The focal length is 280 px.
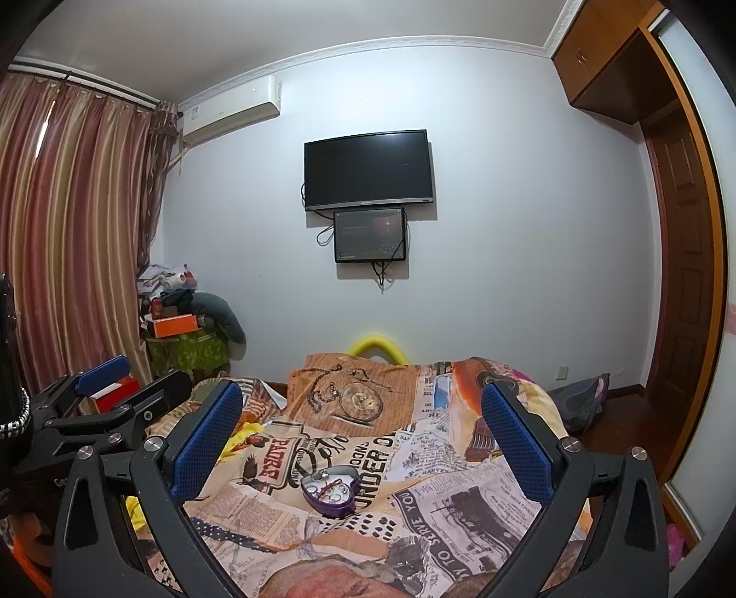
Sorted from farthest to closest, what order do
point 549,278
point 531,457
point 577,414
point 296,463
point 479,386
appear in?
1. point 549,278
2. point 577,414
3. point 479,386
4. point 296,463
5. point 531,457

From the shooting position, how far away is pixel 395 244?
1.495 m

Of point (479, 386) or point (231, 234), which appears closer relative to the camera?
point (479, 386)

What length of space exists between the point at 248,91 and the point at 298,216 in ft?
3.403

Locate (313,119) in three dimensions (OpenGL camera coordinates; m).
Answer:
(-0.295, 1.199, -1.545)

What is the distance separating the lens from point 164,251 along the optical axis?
193.9 cm

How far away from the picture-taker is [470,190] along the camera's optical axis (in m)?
1.425

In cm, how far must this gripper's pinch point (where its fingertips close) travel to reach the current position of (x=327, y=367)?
76.3

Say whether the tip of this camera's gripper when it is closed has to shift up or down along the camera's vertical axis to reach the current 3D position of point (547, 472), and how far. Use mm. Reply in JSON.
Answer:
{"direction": "down", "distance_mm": 18}

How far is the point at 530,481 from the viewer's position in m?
0.073

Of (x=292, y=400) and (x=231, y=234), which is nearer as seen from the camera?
(x=292, y=400)

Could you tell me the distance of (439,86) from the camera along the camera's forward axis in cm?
134.3

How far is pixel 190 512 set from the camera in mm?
317

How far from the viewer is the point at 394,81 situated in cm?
139.4

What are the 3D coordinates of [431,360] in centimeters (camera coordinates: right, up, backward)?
(43.1, -33.3, -161.6)

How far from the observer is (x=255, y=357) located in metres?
1.870

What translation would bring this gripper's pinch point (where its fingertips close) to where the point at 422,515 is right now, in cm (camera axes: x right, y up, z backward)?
(9.2, -27.2, -19.5)

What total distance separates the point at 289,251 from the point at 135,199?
1329 mm

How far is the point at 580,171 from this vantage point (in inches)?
48.34

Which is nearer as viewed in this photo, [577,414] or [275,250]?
[577,414]

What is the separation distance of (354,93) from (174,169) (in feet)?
5.232

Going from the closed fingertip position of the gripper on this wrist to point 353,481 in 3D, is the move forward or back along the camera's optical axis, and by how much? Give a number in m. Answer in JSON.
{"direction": "forward", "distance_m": 0.277}

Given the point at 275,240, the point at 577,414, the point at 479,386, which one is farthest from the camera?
the point at 275,240

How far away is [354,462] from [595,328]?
1.758 m

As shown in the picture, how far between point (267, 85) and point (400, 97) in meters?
0.888

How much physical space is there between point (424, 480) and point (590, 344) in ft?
5.576

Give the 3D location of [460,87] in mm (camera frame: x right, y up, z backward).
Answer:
(639, 1366, -1315)
